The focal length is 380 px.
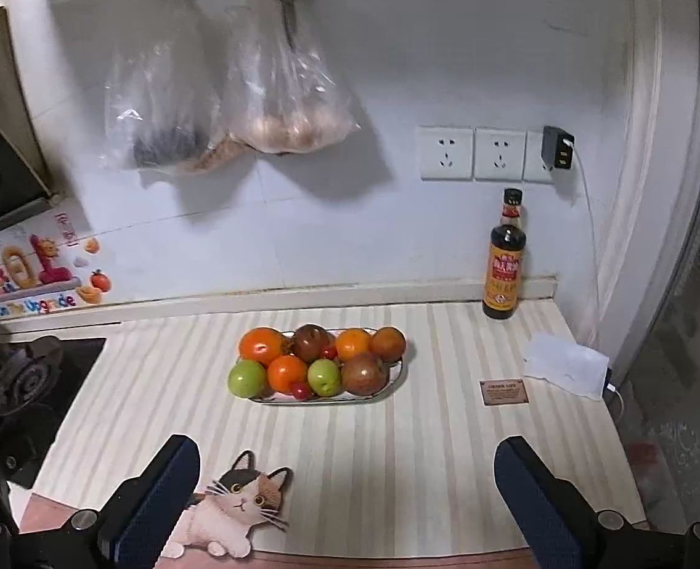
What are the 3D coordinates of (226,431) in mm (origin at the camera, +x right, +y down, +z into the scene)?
(-189, 219, 528)

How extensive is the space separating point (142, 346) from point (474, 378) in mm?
649

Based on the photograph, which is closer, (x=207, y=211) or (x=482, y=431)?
(x=482, y=431)

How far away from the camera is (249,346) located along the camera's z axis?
0.57m

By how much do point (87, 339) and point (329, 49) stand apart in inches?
31.43

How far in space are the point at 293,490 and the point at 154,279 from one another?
53.2 centimetres

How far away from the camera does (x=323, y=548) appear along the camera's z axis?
1.220 ft

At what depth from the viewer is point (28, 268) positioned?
0.71 m

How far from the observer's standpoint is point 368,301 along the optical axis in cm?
73.6

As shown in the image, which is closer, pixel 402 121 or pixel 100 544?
pixel 100 544

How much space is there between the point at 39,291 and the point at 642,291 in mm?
1345

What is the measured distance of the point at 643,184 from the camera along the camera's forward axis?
42.2 cm

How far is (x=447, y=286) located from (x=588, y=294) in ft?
0.91

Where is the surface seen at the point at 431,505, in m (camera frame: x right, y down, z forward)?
(0.103, 0.270, 0.406)

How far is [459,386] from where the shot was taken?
556 millimetres

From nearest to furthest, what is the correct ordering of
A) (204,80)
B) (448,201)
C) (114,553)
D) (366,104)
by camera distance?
(114,553)
(204,80)
(366,104)
(448,201)

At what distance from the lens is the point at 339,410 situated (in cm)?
54.3

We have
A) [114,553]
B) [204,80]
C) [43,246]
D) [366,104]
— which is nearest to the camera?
[114,553]

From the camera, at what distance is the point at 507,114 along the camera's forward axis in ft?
1.71

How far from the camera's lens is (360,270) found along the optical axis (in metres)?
0.71

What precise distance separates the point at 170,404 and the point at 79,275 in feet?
1.40

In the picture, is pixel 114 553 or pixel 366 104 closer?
pixel 114 553

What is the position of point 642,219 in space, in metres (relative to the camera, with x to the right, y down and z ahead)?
(0.443, -0.115, 0.451)
